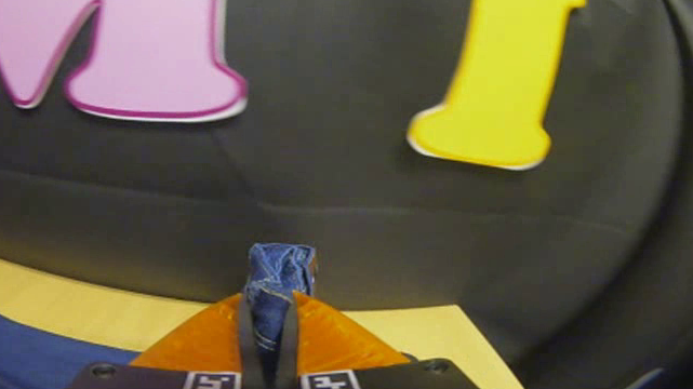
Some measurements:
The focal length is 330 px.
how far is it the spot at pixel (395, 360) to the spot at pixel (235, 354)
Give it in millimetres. 49
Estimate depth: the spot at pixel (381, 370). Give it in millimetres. 75
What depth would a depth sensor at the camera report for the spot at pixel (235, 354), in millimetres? 84
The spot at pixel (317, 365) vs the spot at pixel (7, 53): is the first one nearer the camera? yes
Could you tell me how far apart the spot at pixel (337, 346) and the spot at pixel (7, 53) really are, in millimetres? 350
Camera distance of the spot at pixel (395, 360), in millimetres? 86
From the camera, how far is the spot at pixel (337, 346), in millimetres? 96
